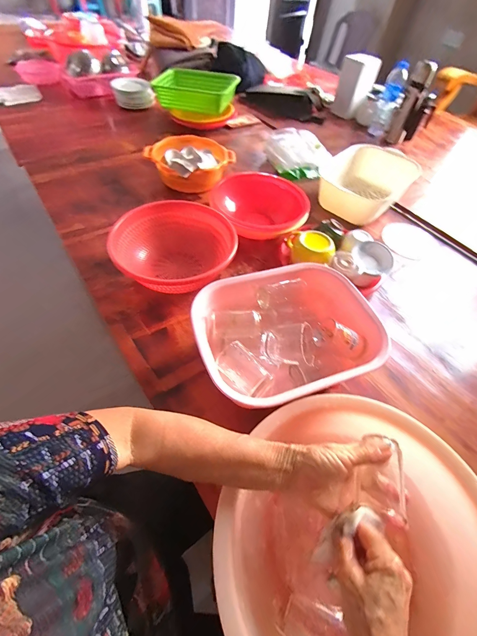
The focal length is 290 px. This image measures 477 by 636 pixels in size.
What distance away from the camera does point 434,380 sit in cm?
55.6

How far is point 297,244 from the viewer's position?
26.24 inches

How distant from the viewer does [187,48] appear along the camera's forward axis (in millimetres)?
1305

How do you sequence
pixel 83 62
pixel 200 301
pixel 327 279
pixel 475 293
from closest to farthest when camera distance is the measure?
pixel 200 301
pixel 327 279
pixel 475 293
pixel 83 62

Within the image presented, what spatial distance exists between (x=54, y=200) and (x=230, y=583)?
923 millimetres

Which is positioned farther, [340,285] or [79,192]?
[79,192]

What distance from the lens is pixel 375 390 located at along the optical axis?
52.4cm

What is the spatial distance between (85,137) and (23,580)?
126.5cm

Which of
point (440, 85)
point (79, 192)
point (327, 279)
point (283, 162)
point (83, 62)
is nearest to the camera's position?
point (327, 279)

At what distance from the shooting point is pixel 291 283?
0.544 meters

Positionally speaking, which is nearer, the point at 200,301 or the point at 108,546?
the point at 108,546

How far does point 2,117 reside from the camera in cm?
107.0

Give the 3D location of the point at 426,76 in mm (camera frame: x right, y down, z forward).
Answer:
(657, -845, 1007)

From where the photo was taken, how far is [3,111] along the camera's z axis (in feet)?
3.635

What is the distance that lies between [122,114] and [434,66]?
3.955ft

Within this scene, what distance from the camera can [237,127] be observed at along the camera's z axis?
45.89 inches

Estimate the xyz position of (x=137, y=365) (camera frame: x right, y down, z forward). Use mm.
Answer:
(-187, 89, 532)

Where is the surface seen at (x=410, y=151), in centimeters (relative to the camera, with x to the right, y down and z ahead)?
(69.6, -67.3, 116.2)

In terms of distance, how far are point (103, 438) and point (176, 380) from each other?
0.248 metres

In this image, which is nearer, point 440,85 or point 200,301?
point 200,301

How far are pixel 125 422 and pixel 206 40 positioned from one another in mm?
1774

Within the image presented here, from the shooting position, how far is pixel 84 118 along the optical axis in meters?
1.145

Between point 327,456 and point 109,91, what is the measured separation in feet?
5.328
